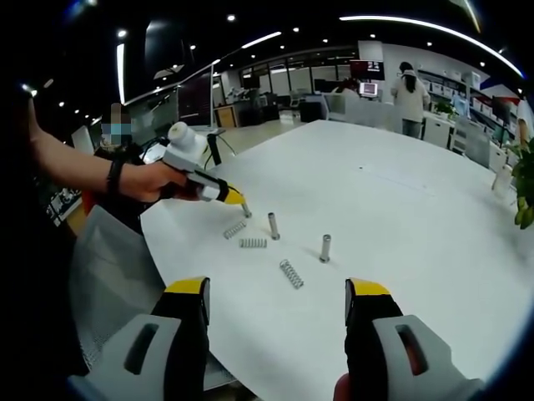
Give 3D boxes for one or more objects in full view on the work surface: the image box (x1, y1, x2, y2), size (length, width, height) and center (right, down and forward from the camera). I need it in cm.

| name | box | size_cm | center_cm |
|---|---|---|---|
| metal bolt | [320, 235, 331, 263] | [1.4, 1.1, 5.6] | [9.0, 7.7, 25.7] |

